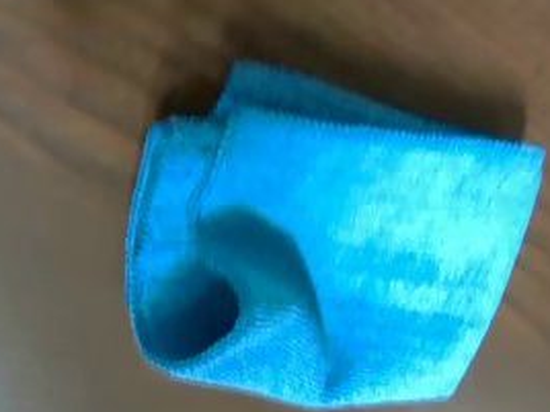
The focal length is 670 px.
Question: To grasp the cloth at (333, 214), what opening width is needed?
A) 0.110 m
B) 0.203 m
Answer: A)

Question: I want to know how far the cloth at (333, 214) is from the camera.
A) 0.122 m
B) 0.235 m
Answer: B)

